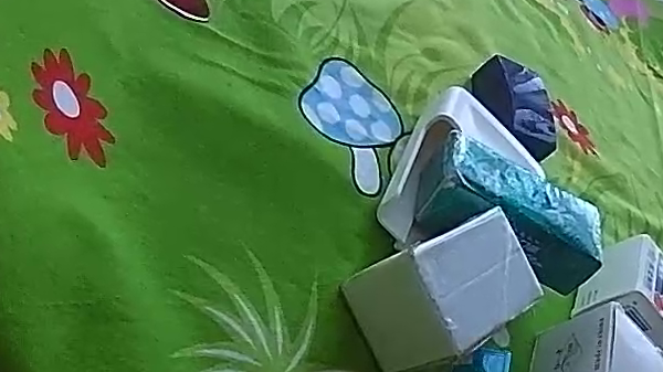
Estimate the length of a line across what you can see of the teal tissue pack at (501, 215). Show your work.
Physical size ≈ 7.6 cm
Edges: (422, 172), (597, 268)
Size in the image = √((597 − 422)² + (268 − 172)²) = 200 px
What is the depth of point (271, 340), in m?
0.202
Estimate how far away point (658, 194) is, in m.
0.430
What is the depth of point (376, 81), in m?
0.280
